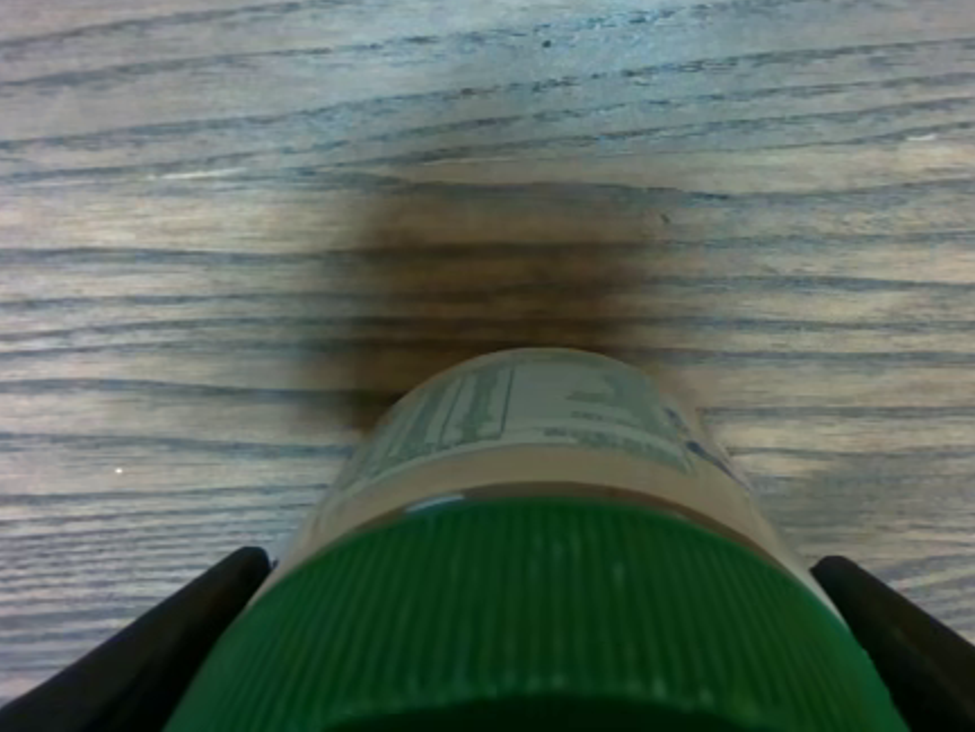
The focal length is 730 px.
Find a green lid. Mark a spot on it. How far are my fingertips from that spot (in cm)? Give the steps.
Where the fingertips would meet: at (560, 590), depth ~ 9.5 cm
Green lid: at (565, 611), depth ~ 5.6 cm
Ahead = object depth - fingertip depth = 5.6 - 9.5 = -3.9 cm
Right of the fingertips ~ 0.0 cm
Down from the fingertips ~ -1.3 cm
Distance = sqrt(ahead**2 + right**2 + down**2) = sqrt((-3.9)**2 + 0.0**2 + (-1.3)**2) = 4.1 cm
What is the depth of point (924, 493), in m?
0.128
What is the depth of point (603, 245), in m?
0.119
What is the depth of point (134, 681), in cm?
6.4
